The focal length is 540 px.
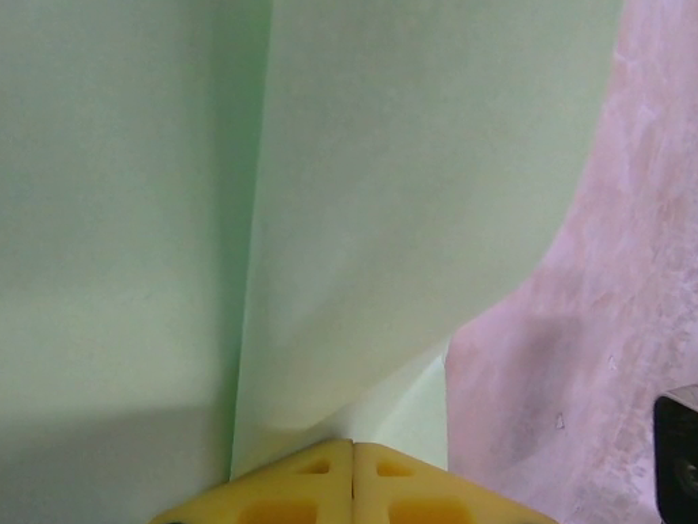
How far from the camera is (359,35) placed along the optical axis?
0.209ft

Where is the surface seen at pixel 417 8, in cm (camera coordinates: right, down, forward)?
(0.9, -3.1, 6.7)

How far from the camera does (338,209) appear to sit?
7.0cm

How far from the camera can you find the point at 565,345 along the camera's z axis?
0.174m

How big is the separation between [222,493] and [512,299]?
87 mm

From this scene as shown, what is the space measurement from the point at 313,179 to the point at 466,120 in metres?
0.027

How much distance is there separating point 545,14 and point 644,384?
0.899 ft

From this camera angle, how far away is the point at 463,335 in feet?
0.390

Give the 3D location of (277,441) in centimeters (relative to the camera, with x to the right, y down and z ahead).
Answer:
(-1.1, 2.7, 7.8)

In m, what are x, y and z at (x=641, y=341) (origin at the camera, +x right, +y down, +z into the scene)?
(0.144, 0.039, 0.260)

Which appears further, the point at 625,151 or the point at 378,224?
the point at 625,151

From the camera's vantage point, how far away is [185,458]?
0.226 ft

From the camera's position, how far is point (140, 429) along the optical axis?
63 millimetres

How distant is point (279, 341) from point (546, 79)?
0.200 feet

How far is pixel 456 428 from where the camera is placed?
0.128 metres

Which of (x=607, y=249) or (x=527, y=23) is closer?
(x=527, y=23)

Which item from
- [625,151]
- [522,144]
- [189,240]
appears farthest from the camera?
[625,151]

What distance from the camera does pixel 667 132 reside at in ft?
0.667

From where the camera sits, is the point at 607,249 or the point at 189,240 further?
the point at 607,249

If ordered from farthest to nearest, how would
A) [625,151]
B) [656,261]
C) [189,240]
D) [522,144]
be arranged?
1. [656,261]
2. [625,151]
3. [522,144]
4. [189,240]

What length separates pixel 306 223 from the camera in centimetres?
6.8

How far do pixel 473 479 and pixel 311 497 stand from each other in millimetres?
87

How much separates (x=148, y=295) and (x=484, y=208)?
0.054m
